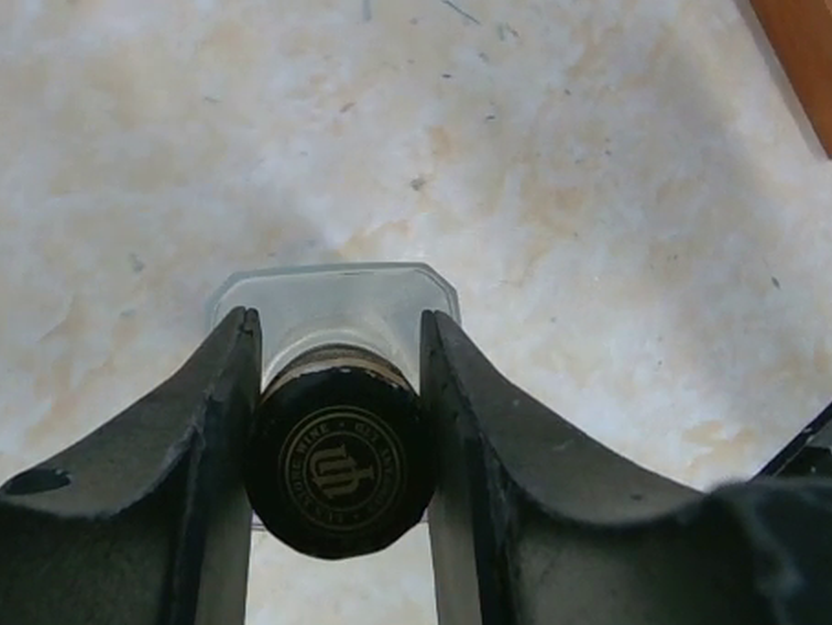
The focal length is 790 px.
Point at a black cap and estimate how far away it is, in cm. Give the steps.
Position in the image: (338, 475)
Opposite edges: (339, 347), (339, 558)
Size in pixels = 558 - 347 = 211 px
Real size ≈ 3.1 cm
Distance from the camera = focal length * real size / size in pixels = 790 * 3.1 / 211 = 11.6 cm
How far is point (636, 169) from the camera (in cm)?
47.4
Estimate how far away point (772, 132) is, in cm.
50.3
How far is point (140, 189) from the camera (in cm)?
39.4
